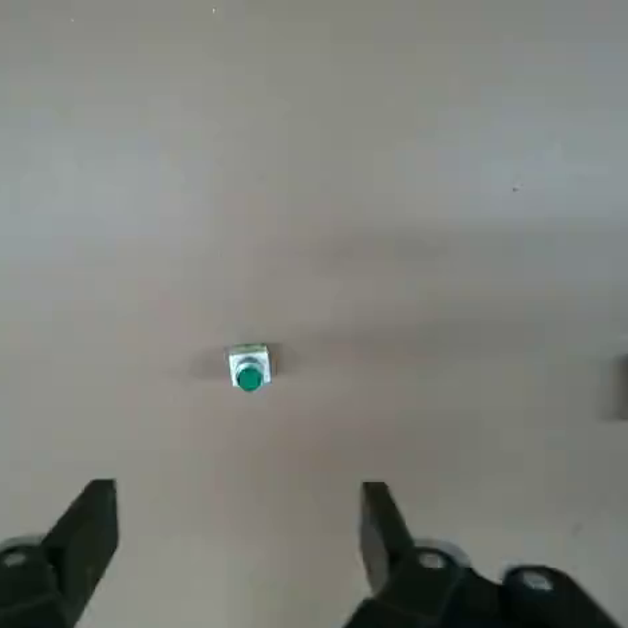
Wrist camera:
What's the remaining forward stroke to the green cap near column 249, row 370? 330 mm
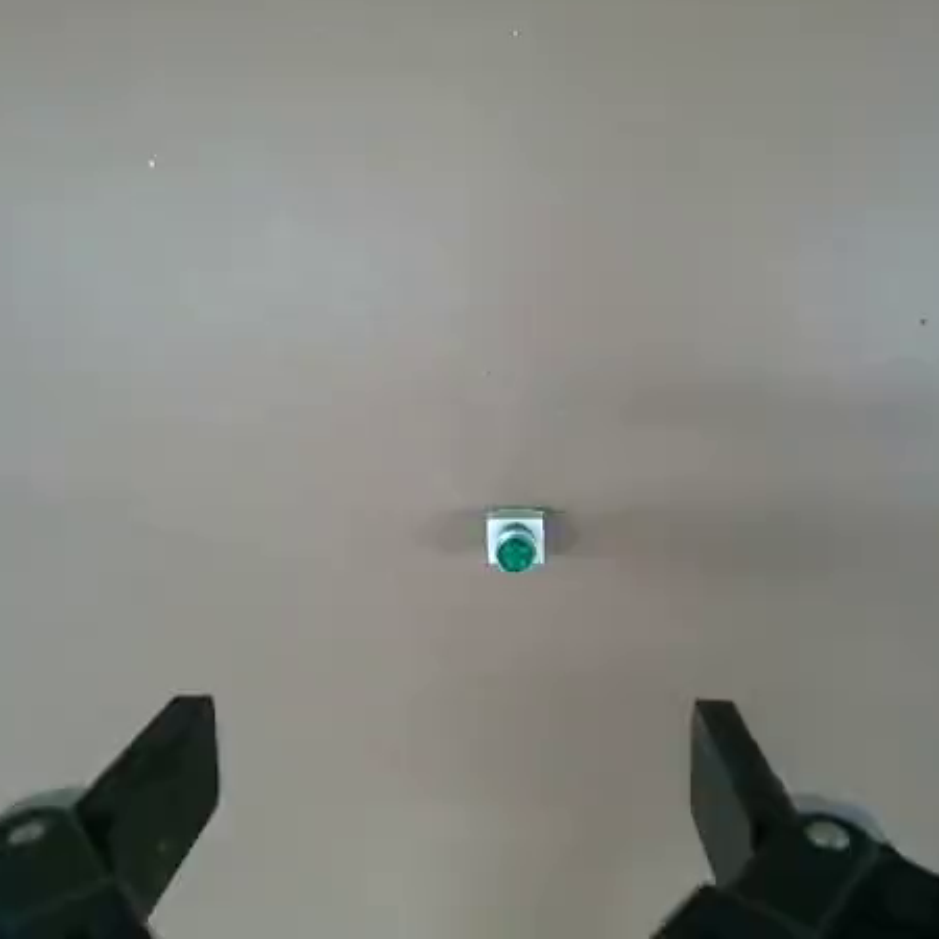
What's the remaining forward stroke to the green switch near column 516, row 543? 370 mm
